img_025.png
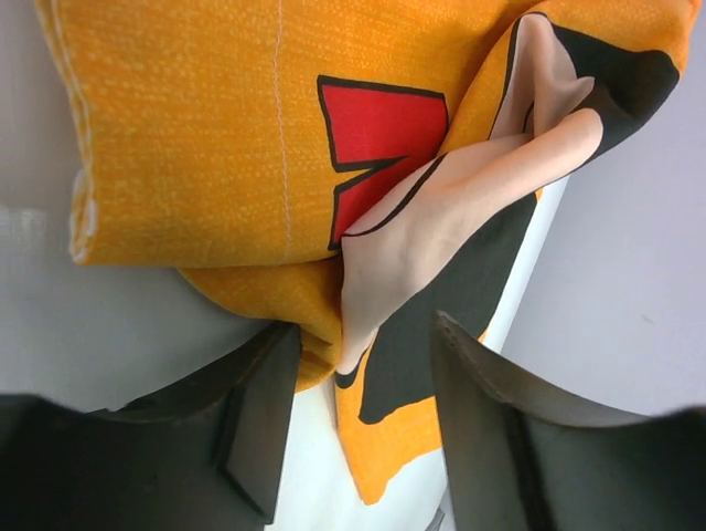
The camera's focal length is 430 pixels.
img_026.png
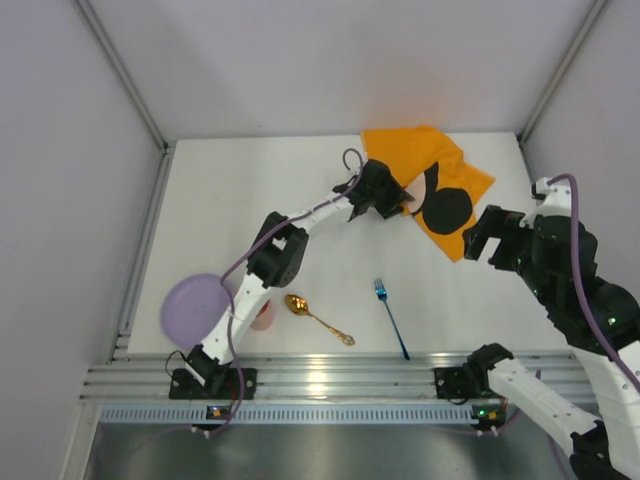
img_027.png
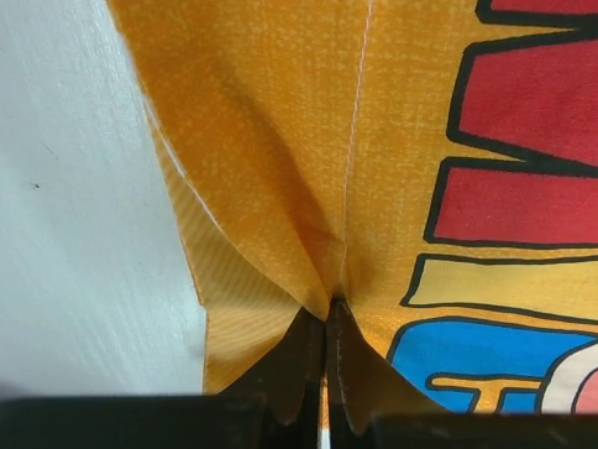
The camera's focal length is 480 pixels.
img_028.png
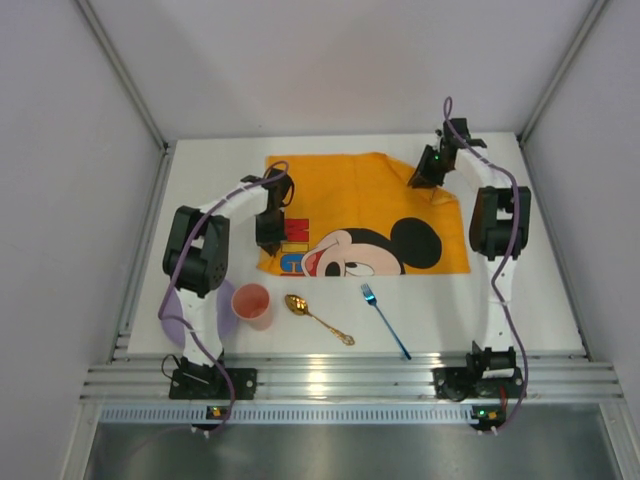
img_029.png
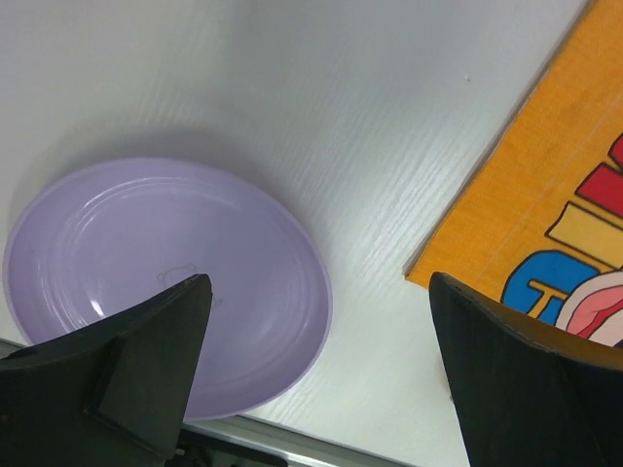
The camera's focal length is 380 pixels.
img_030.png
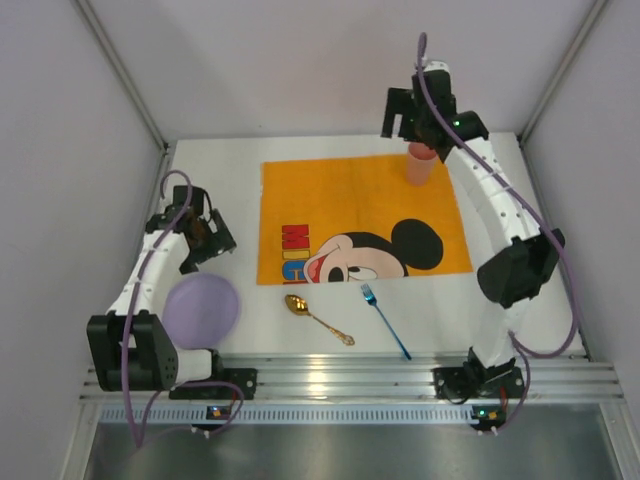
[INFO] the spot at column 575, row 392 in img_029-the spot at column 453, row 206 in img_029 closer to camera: The spot at column 575, row 392 in img_029.
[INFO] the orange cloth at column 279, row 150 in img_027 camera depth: 10.5cm.
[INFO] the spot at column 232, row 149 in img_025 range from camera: 8.8cm.
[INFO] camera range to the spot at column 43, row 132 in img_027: 11.2cm.
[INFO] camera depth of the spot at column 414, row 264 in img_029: 26.3cm.
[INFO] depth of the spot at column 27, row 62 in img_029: 19.8cm.
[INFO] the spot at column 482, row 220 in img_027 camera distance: 11.0cm.
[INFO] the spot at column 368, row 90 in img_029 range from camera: 21.2cm.
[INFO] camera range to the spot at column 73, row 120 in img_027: 10.8cm.
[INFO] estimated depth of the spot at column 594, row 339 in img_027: 13.5cm.
